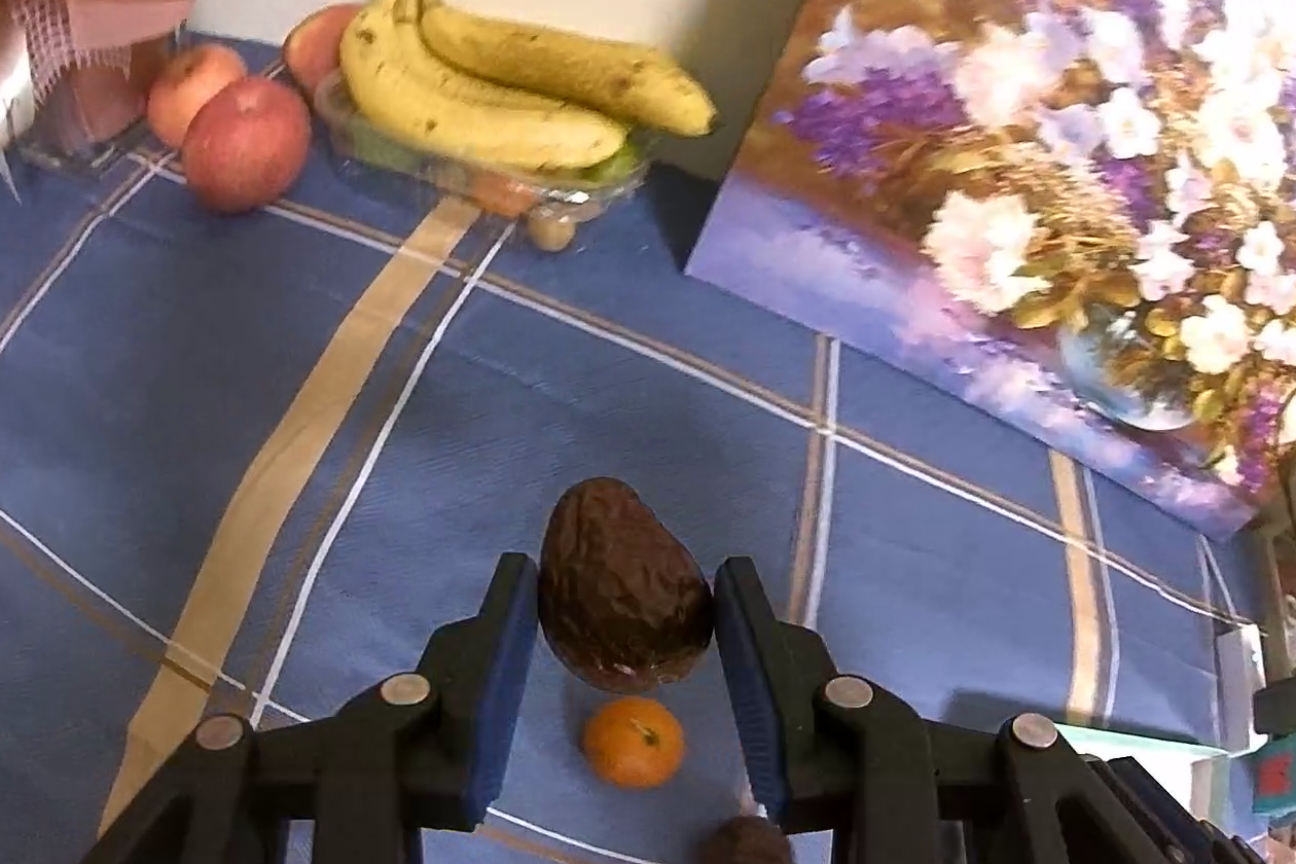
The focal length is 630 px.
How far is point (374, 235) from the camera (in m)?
0.313
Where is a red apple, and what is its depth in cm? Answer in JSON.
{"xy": [245, 151], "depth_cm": 26.8}
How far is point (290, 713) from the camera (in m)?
0.187
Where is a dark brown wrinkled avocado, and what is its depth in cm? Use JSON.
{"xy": [621, 591], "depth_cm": 11.4}
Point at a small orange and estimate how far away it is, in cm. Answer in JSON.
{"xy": [634, 741], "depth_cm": 19.5}
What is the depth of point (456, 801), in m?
0.061
